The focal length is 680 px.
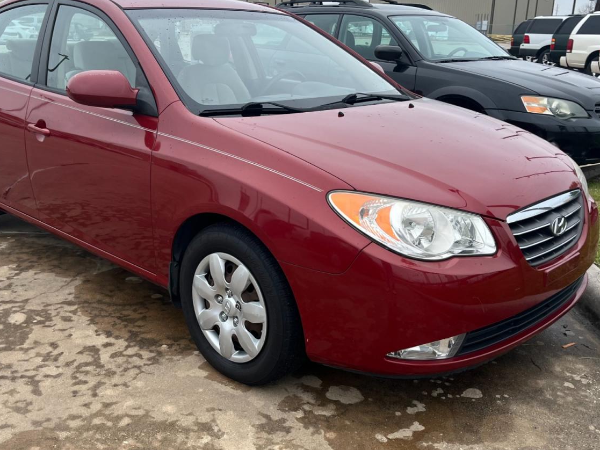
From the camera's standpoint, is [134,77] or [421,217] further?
[134,77]

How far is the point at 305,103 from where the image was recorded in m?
3.31

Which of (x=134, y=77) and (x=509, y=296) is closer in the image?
(x=509, y=296)

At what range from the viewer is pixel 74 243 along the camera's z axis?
3.75 m

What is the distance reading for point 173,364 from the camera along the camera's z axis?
123 inches

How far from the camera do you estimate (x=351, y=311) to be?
8.19ft

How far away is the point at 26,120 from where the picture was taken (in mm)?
3764

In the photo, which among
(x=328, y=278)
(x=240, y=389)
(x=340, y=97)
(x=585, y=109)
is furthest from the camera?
(x=585, y=109)

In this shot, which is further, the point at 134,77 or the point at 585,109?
the point at 585,109

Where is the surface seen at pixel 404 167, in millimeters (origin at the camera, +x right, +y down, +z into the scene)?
(406, -222, 2655)

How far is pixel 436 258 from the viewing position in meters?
2.44

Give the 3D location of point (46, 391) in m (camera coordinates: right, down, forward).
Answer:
(-1.08, 0.71, 2.85)

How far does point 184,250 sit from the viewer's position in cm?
308

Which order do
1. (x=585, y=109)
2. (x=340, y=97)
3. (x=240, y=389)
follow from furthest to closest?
(x=585, y=109), (x=340, y=97), (x=240, y=389)

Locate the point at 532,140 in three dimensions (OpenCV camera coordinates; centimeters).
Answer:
(113, -41, 336)

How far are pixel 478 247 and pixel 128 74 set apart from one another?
6.14 ft

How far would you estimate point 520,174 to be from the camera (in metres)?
2.84

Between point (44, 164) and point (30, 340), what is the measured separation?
100 centimetres

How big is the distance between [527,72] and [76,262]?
4.49 metres

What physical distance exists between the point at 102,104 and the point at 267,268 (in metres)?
1.13

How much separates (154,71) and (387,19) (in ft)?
14.5

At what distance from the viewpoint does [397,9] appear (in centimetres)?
741

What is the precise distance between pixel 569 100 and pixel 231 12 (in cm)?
350
